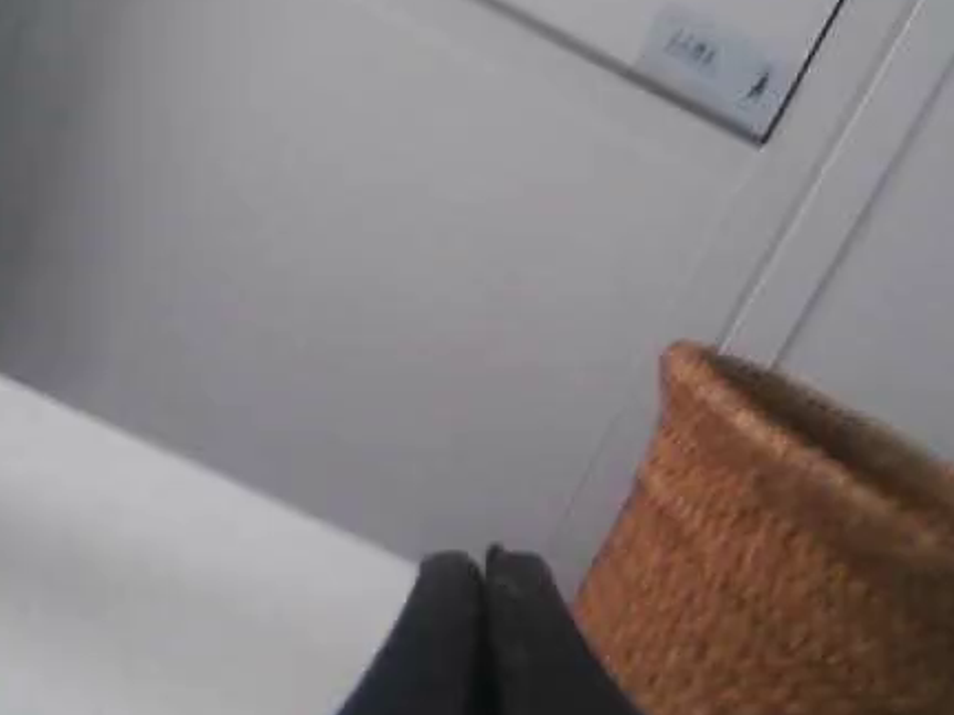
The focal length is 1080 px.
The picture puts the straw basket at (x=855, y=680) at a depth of 0.360m.
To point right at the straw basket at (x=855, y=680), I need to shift 0.127m right and 0.159m down.
